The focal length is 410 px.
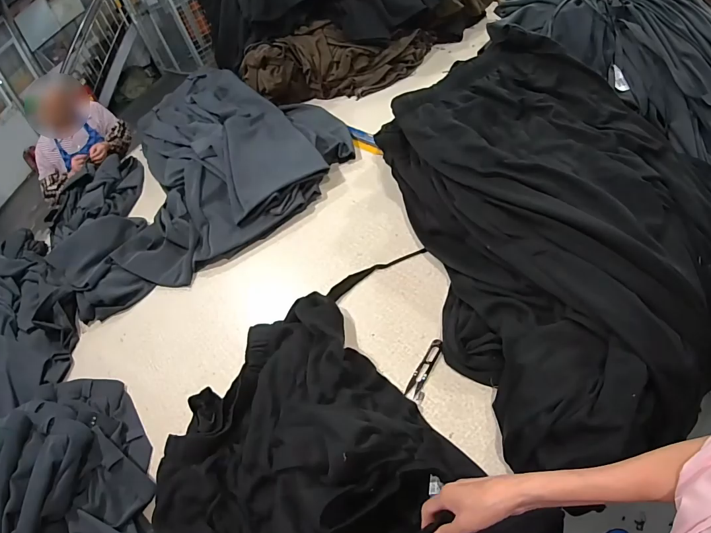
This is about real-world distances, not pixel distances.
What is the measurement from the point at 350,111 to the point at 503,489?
1.036 m

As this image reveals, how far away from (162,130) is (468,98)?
1.059 m

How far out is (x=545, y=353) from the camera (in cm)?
46.9

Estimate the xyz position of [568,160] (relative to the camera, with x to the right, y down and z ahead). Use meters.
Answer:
(0.331, -0.175, 0.568)

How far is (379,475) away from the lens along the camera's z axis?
45.3 cm

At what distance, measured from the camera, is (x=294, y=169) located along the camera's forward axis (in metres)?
0.908

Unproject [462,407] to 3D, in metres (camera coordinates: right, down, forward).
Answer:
(0.151, 0.200, 0.541)

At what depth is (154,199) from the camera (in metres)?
1.089

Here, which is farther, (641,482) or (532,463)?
(532,463)

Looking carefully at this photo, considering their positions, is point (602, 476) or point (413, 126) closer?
point (602, 476)

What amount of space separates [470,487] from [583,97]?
679 mm

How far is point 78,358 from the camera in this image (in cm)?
84.8

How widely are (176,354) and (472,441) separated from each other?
0.594 meters

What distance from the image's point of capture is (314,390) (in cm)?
56.4

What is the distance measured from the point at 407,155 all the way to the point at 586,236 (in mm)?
350

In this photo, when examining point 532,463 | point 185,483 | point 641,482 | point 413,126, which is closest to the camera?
point 641,482

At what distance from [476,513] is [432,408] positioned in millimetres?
264

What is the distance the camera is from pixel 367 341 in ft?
2.153

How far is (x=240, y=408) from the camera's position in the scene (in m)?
0.589

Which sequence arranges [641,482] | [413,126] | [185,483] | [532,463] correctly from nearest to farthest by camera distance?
[641,482]
[532,463]
[185,483]
[413,126]

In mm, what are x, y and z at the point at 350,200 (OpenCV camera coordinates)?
(-13, -144, 883)

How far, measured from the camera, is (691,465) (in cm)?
21.2
